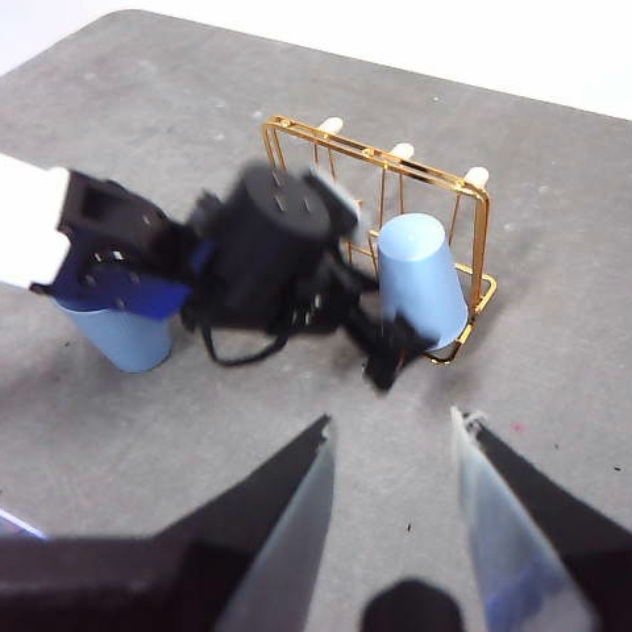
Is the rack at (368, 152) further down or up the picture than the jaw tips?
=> up
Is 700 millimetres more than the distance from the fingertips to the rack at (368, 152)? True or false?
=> true
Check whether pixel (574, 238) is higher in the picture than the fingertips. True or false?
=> true
